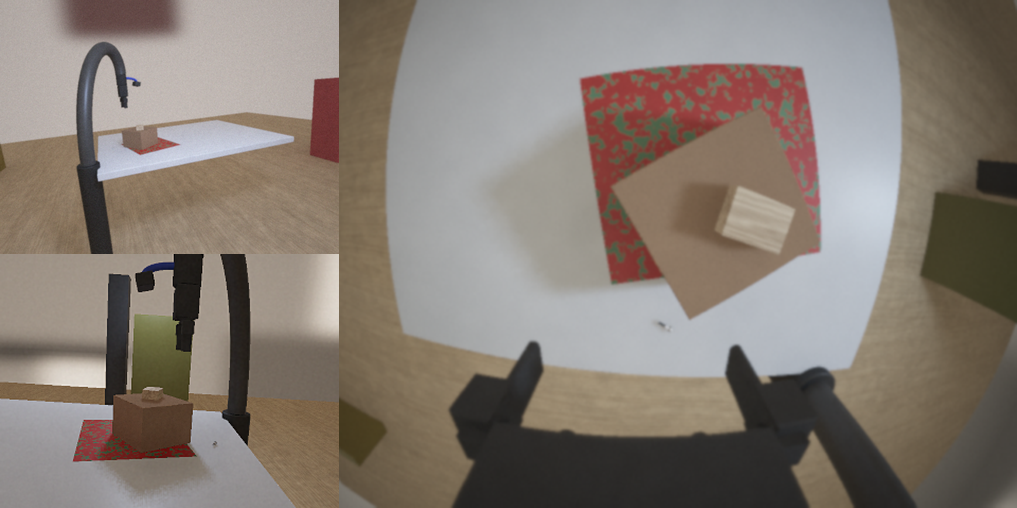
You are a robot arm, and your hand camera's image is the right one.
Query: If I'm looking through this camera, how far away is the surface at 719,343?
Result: I'd estimate 37.4 cm.
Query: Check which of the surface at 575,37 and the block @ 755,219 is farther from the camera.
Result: The surface at 575,37, by depth.
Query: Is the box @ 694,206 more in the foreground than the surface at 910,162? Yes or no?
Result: Yes.
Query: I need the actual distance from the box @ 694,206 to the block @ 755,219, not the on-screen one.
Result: Best guess: 4.8 cm.
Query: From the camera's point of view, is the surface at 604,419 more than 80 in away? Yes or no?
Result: No.
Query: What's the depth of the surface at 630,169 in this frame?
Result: Around 30.5 cm.
